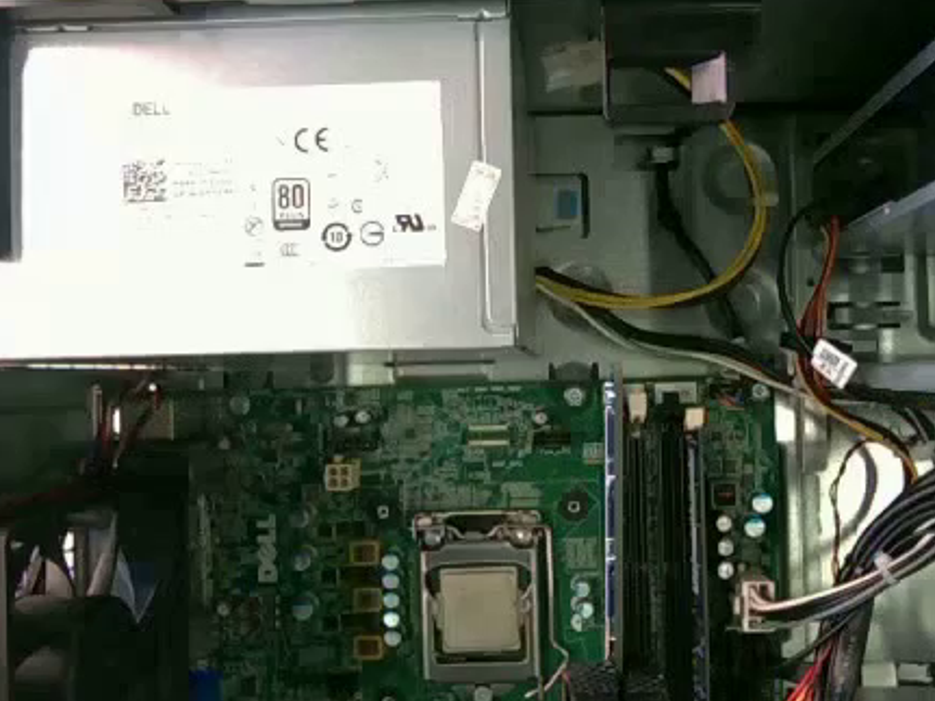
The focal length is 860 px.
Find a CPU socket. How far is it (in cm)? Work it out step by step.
Pixel: (480, 565)
Edges: (479, 513), (479, 682)
Span in the image = 682 - 513 = 169 px
Physical span: about 6.6 cm
Depth = focal length * physical span / span in the image = 860 * 6.6 / 169 = 33.6 cm
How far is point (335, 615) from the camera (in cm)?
33.4
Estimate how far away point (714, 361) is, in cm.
33.7
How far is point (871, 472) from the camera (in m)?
0.328
